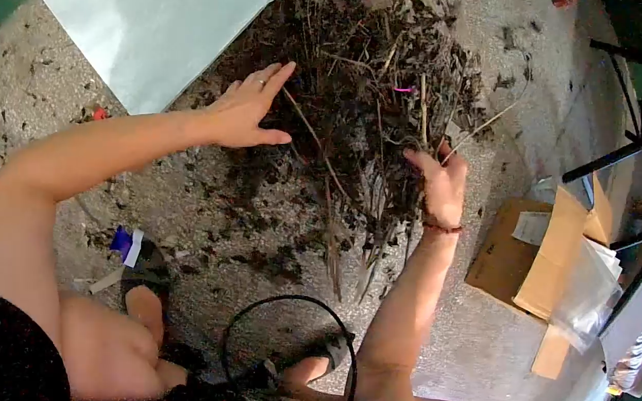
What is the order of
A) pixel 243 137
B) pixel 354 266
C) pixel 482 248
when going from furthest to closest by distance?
pixel 482 248, pixel 354 266, pixel 243 137

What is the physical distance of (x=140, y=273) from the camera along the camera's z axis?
48.5 centimetres

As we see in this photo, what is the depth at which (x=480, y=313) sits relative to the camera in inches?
29.79

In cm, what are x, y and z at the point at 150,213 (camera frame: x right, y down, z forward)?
(-28.8, 2.6, 48.7)

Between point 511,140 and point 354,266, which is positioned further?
point 511,140

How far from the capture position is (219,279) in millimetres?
539

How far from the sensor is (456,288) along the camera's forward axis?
2.316ft

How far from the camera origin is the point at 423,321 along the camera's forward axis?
35.8cm

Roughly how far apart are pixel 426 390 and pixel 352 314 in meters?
0.401

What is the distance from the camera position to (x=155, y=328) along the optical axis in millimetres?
459

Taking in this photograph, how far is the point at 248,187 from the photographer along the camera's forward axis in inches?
20.95

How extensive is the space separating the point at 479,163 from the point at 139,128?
0.709 meters

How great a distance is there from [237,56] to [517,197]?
77.5 centimetres

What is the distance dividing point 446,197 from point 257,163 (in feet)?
1.058

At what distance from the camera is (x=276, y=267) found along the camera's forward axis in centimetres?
56.5

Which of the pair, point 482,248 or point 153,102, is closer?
point 153,102

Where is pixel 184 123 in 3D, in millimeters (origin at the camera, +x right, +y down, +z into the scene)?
(-148, -84, 317)

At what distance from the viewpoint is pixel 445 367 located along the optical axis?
0.754 meters

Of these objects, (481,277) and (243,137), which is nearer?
(243,137)

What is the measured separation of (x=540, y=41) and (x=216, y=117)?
100.4 cm

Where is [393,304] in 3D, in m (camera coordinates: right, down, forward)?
(0.094, 0.130, 0.377)

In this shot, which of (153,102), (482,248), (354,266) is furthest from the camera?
(482,248)

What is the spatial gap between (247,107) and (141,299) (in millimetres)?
373
